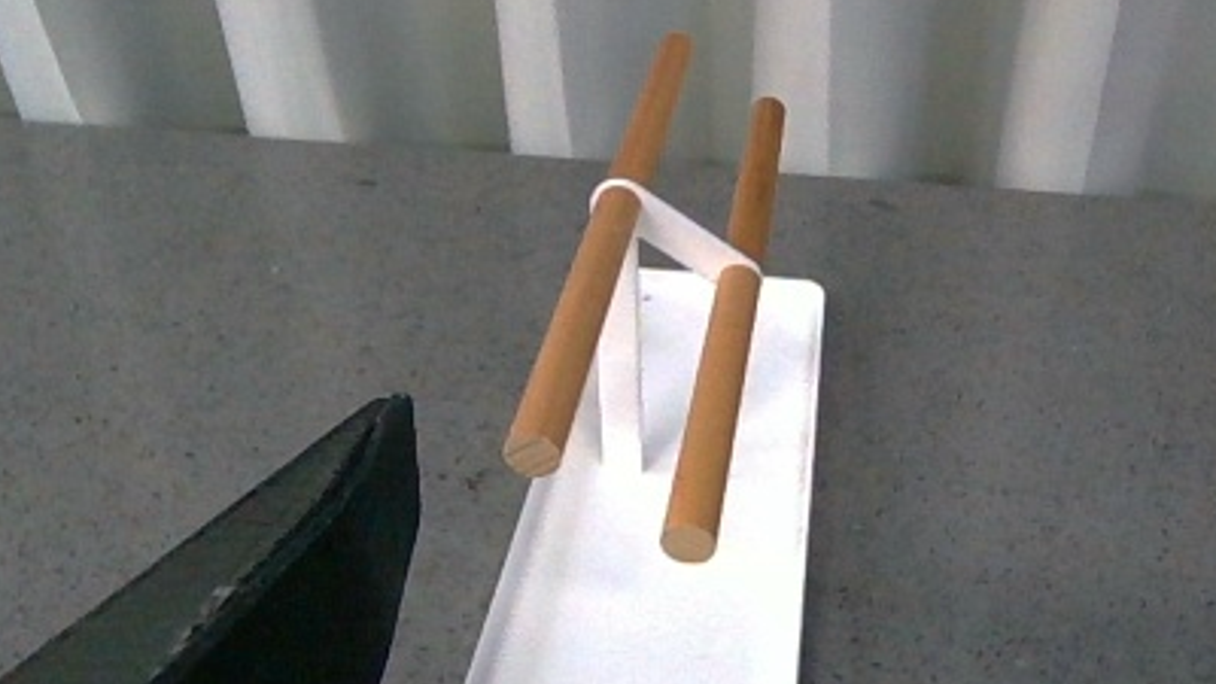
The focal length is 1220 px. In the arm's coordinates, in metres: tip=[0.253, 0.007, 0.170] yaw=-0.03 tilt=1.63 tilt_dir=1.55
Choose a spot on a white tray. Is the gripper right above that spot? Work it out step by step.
White tray: pixel (658, 636)
Where the gripper would land: below the image
Gap right in the image: about -0.049 m
Gap up in the image: about 0.224 m
Image right, in the arm's axes = (cos(yaw), sin(yaw)) = (cos(-0.03), sin(-0.03)) = (1.000, -0.030)
Image up, in the arm's axes = (-sin(yaw), cos(yaw)) = (0.030, 1.000)
Move = gap right * image right + gap up * image up = -0.049 * (1.000, -0.030) + 0.224 * (0.030, 1.000) = (-0.042, 0.225) m
Goal = tip + move = (0.253, 0.007) + (-0.042, 0.225) = (0.211, 0.232) m
Length of the move = sqrt((-0.042)^2 + 0.225^2) = 0.229 m
Lined up (within 0.02 m)? 0.229 >= 0.02, so no
